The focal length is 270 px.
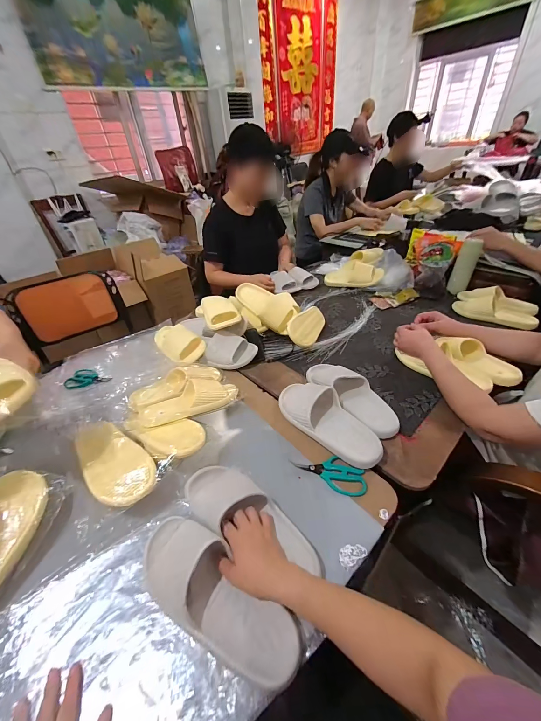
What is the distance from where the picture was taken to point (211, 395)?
0.674 metres

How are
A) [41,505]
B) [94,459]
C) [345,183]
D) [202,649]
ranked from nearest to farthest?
1. [202,649]
2. [41,505]
3. [94,459]
4. [345,183]

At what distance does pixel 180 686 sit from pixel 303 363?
68.5cm

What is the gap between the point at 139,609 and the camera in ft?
1.360

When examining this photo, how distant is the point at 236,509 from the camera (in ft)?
1.524

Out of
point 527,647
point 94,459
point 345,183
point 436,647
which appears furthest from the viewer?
point 345,183

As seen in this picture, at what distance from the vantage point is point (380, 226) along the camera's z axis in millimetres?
1689

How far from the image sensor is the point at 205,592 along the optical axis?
1.325 feet

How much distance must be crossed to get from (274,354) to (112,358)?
1.850 ft

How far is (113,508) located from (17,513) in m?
0.162

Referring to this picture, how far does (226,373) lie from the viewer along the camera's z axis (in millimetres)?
832

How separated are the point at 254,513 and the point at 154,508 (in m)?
0.200

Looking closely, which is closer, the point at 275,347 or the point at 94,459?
the point at 94,459

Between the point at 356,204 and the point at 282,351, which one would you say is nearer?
the point at 282,351

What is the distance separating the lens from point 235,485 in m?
0.527

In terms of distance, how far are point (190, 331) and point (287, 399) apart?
43.9 cm

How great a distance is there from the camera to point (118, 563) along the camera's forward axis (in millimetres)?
459

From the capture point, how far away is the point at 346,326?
1.004 metres

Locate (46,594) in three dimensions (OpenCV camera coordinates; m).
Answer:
(-0.348, 0.364, 0.427)

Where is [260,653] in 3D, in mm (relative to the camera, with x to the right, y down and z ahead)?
(-14, 384, 361)

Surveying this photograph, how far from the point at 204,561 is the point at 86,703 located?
0.627 feet

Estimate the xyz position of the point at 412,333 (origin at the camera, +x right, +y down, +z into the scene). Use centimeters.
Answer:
(39.8, -7.6, 76.7)

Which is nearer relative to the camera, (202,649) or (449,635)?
(202,649)
